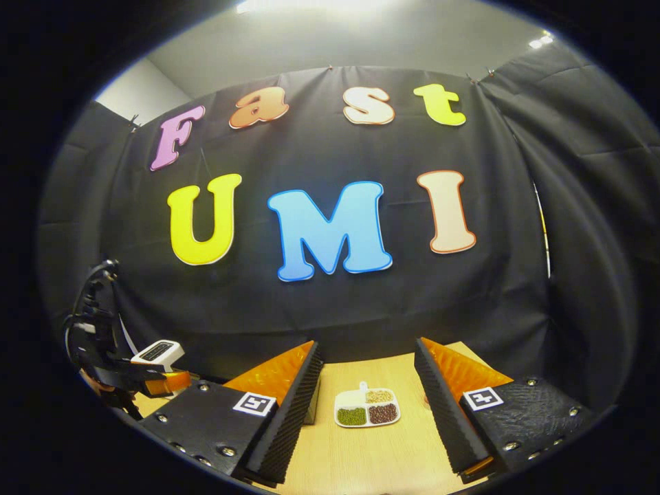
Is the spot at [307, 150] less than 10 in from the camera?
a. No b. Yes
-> a
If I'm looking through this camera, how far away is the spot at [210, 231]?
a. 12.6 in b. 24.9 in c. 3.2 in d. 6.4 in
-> b
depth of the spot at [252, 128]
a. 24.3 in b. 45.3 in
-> a
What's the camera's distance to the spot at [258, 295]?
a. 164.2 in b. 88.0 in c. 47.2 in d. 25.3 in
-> d
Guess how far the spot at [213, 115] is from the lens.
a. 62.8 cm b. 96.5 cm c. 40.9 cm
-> a
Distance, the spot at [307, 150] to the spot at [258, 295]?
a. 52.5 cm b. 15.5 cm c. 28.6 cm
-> a
